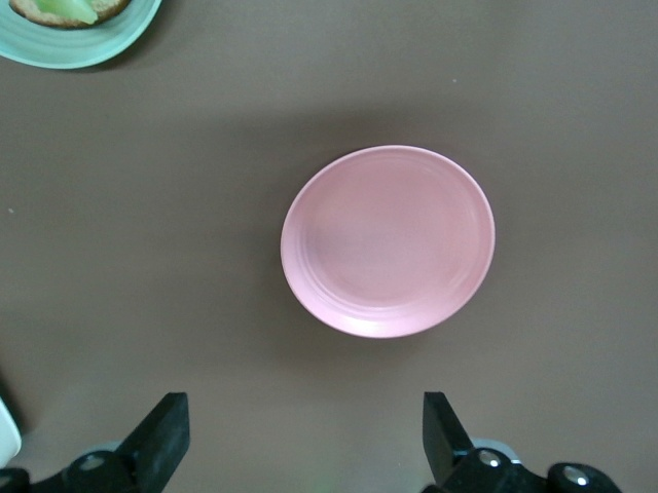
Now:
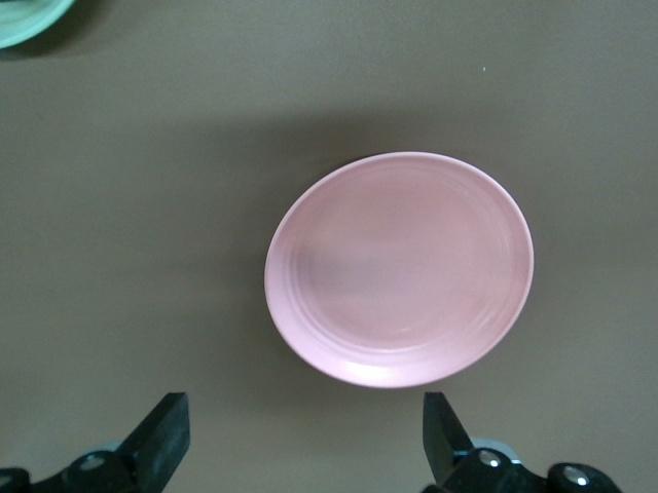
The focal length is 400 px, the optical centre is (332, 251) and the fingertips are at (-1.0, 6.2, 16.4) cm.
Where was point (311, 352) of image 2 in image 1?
[318, 309]
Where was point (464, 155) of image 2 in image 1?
[439, 148]
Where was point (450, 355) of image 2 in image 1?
[430, 312]
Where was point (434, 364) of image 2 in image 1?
[417, 318]
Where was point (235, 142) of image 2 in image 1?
[258, 136]
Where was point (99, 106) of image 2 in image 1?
[152, 107]
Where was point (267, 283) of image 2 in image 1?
[283, 253]
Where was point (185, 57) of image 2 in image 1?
[221, 69]
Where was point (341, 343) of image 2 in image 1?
[342, 302]
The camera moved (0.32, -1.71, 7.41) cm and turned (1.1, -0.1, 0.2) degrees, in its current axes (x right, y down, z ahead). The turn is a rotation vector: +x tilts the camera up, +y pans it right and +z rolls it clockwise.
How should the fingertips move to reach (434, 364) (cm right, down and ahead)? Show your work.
Same point in image 1: (417, 318)
Lens distortion: small
Without the rotation = (417, 318) rotated by (-1.1, 0.1, -0.2) degrees = (418, 326)
Shift in y = 326 − 364 = -38 px
Pixels from centre = 326 − 251 = 75 px
Depth = (focal length × move down − pixels from centre × move ahead) ÷ shift = (400 × (-1.71) − 75 × 7.41) ÷ (-38) = (-684 − 555.75) ÷ (-38) = -1239.75 ÷ (-38) = 32.6 cm
Right of the camera = (x − centre x) × depth ÷ focal length = (434 − 332) × 32.6 ÷ 400 = 8.3 cm
Down from the camera = (y − centre y) × depth ÷ focal length = (364 − 251) × 32.6 ÷ 400 = 9.2 cm
From the fingertips = (right, down, depth) − fingertips = (8.3, 9.2, 32.6) − (-1.0, 6.2, 16.4) = (9.3, 3.0, 16.2) cm
Would the fingertips close on that exact spot? no
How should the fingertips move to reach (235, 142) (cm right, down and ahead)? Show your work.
Same point in image 1: (258, 136)
Lens distortion: small
Without the rotation = (258, 136) rotated by (-1.1, 0.1, -0.2) degrees = (259, 145)
Shift in x = 259 − 235 = 24 px
Pixels from centre = 259 − 332 = -73 px
Depth = (focal length × move right − pixels from centre × move ahead) ÷ shift = (400 × 0.32 − (-73) × 7.41) ÷ 24 = (128 − (-540.93)) ÷ 24 = 668.93 ÷ 24 = 27.9 cm
Right of the camera = (x − centre x) × depth ÷ focal length = (235 − 332) × 27.9 ÷ 400 = -6.8 cm
Down from the camera = (y − centre y) × depth ÷ focal length = (142 − 251) × 27.9 ÷ 400 = -7.6 cm
From the fingertips = (right, down, depth) − fingertips = (-6.8, -7.6, 27.9) − (-1.0, 6.2, 16.4) = (-5.8, -13.8, 11.5) cm
Would the fingertips close on that exact spot? no
